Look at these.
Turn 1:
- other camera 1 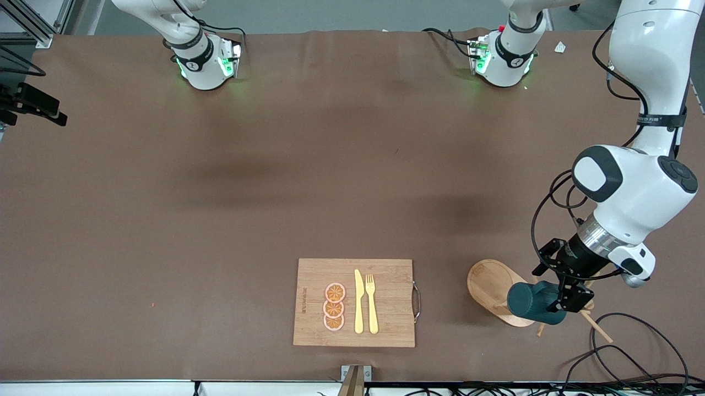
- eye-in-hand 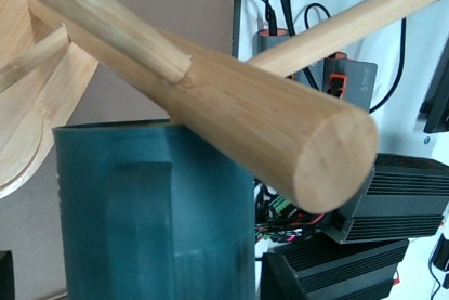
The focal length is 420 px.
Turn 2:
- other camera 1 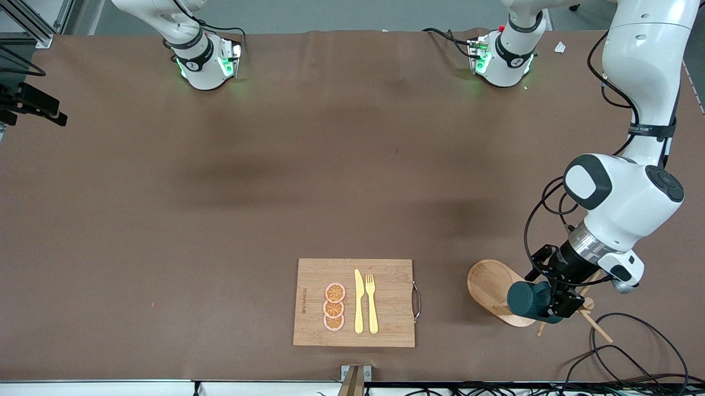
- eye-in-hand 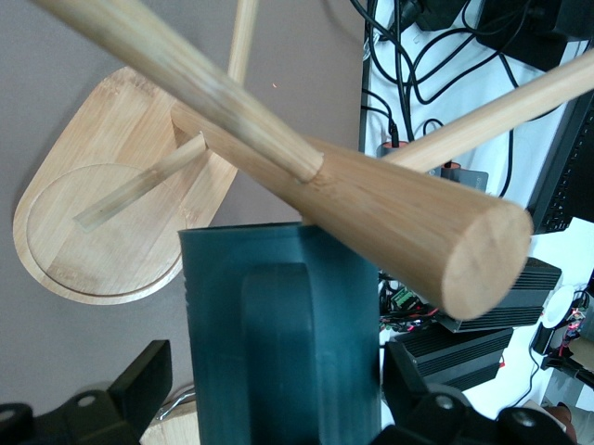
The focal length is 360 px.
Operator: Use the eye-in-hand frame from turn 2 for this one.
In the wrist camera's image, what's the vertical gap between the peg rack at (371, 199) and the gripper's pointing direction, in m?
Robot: 0.075 m up
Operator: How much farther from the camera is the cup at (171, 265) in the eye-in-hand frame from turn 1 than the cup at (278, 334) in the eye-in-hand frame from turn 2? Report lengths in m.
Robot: 0.024 m
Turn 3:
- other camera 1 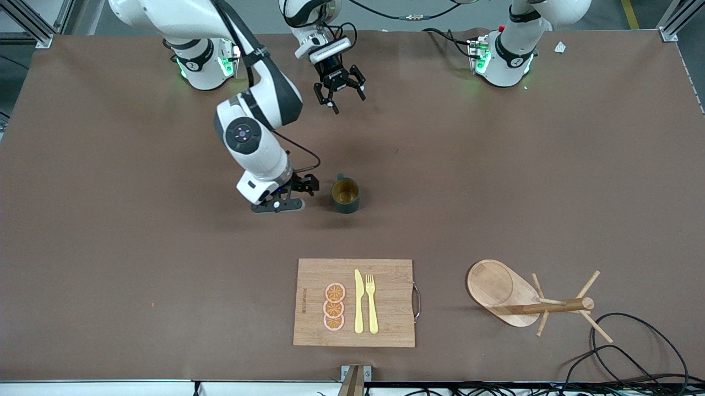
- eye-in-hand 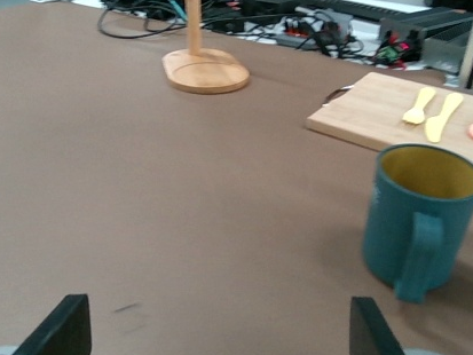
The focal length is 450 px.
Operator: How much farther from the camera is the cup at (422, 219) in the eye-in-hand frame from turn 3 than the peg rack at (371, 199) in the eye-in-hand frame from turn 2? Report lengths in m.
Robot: 0.235 m
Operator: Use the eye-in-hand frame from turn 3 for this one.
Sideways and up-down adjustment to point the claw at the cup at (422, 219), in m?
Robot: 0.134 m right / 0.003 m up
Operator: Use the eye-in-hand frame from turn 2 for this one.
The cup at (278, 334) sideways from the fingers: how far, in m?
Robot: 0.004 m right
